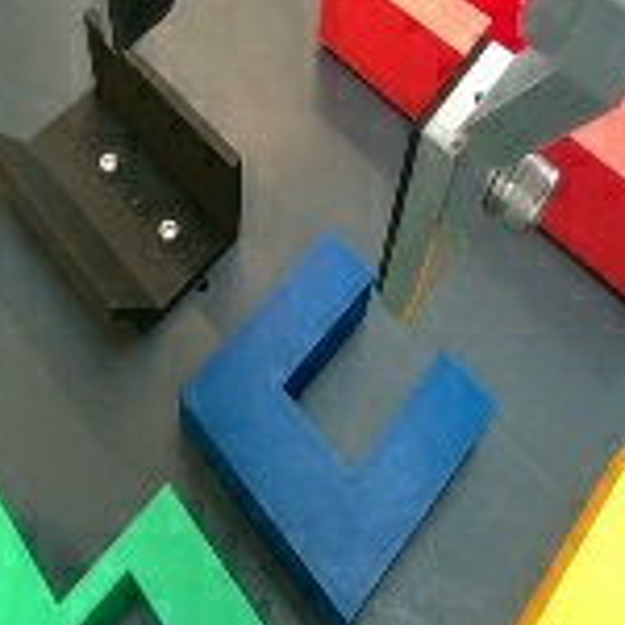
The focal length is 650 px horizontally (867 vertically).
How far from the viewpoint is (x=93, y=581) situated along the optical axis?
24.7cm

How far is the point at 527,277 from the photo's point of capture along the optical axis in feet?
1.20

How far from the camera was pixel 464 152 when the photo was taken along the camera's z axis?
109mm

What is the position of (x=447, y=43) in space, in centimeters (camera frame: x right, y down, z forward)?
(7.2, -10.8, 35.4)

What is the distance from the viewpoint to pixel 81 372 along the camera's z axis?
1.023 ft

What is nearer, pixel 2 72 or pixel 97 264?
pixel 97 264

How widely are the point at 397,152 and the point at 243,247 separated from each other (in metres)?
0.11

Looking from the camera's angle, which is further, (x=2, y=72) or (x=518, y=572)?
(x=2, y=72)

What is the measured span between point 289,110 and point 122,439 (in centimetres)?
18.4

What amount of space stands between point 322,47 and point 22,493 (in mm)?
272

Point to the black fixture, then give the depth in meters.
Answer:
(114,185), 0.351 meters

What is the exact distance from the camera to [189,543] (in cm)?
25.7

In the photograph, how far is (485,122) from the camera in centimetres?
10.5

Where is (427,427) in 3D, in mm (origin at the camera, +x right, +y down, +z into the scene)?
(48, 37, 290)

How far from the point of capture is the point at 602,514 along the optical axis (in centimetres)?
27.6

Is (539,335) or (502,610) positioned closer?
(502,610)

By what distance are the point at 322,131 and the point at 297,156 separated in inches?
0.87

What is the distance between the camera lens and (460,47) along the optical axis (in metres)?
0.35
